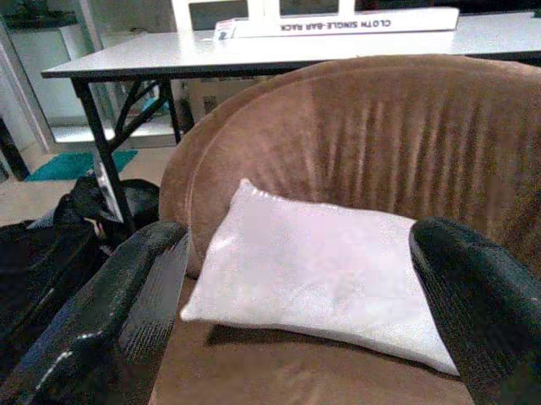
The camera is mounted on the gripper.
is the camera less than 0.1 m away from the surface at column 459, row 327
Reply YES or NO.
YES
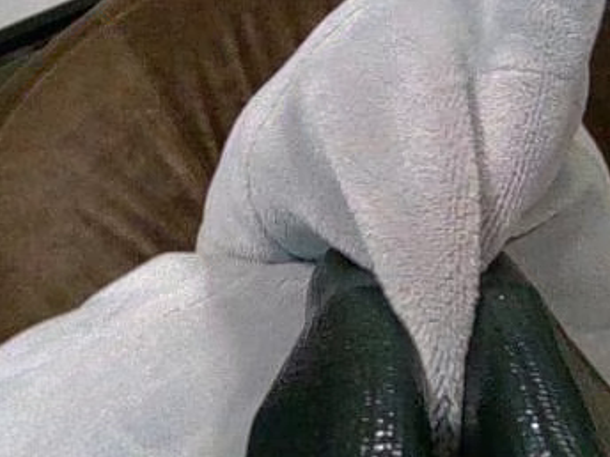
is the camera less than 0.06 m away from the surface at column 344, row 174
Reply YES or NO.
NO
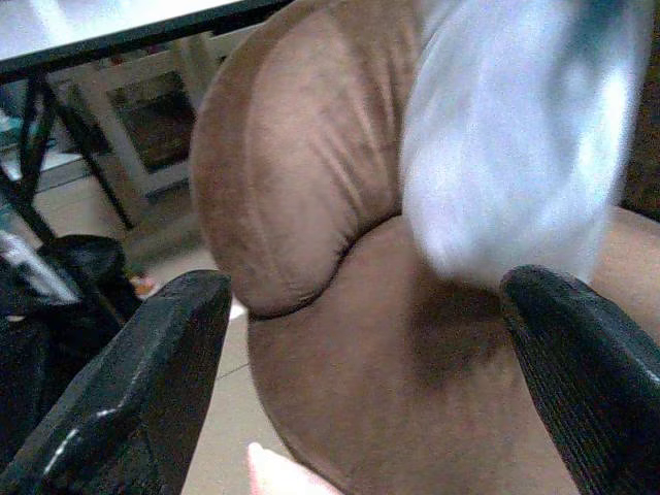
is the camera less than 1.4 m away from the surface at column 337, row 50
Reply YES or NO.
YES
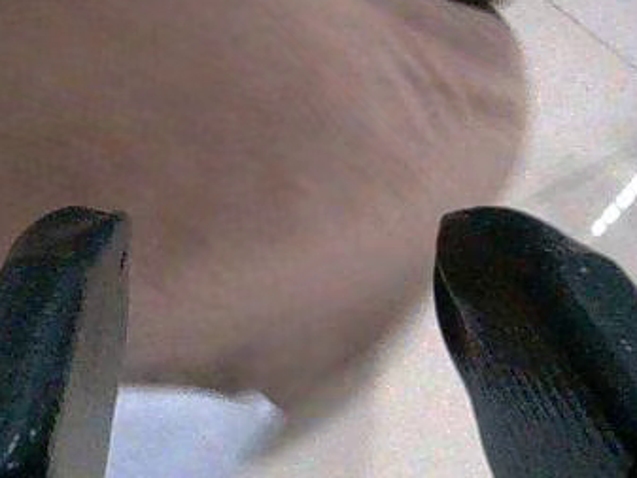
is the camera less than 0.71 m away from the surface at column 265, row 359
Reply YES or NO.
YES
